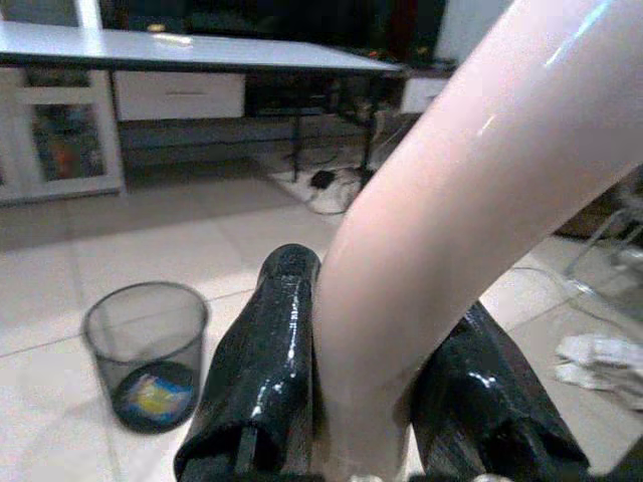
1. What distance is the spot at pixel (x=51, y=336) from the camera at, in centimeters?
98.1 cm
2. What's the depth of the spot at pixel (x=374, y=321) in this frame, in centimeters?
5.9 cm
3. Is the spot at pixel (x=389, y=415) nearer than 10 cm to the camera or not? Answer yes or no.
yes
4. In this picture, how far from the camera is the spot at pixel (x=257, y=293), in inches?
2.9 in
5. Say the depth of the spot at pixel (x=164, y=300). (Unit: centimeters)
85.4 cm
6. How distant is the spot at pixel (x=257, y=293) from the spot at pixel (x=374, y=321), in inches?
1.0 in
